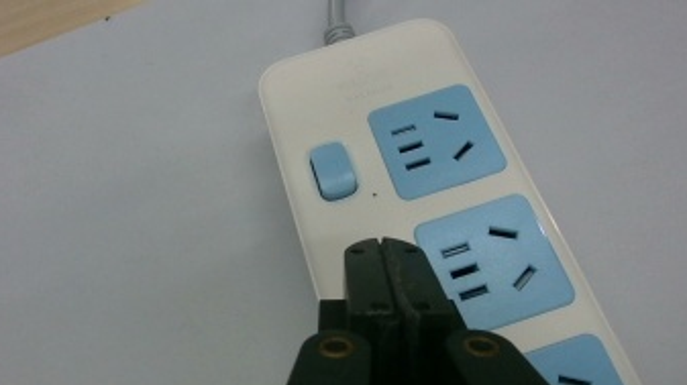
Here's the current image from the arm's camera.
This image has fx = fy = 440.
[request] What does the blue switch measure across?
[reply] 1.2 cm
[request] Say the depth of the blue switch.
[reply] 13.4 cm
